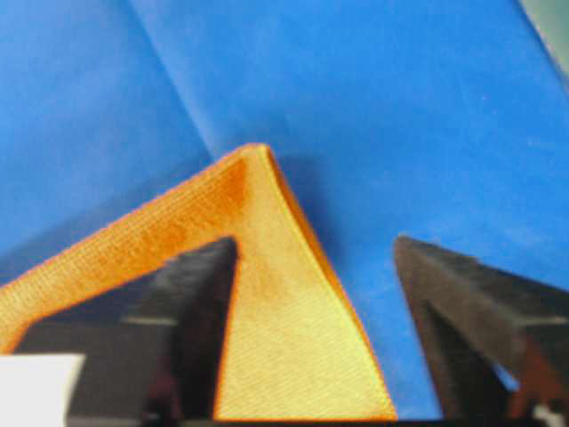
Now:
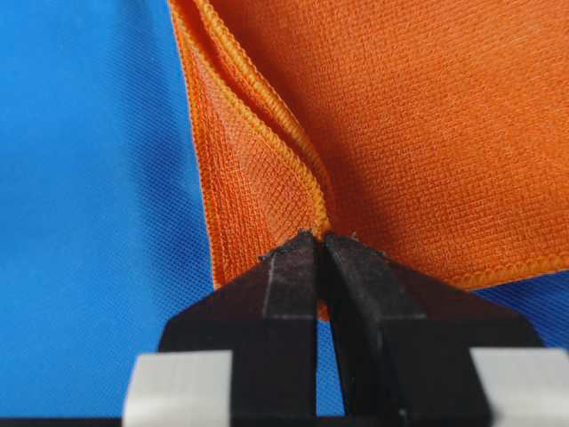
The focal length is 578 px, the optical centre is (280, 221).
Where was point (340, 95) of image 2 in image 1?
out of view
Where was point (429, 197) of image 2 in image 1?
out of view
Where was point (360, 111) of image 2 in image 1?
out of view
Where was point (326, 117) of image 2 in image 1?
out of view
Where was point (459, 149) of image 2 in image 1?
out of view
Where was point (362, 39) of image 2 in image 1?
out of view
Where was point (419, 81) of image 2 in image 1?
out of view
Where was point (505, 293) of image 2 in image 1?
out of view
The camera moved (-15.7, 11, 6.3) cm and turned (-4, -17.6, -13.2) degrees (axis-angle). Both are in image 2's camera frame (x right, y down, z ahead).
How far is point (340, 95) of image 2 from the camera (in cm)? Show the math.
Same point in image 1: out of view, so can't triangulate
Estimated depth ≈ 18.3 cm
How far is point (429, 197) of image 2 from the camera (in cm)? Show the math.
Same point in image 1: out of view, so can't triangulate
Estimated depth ≈ 17.5 cm
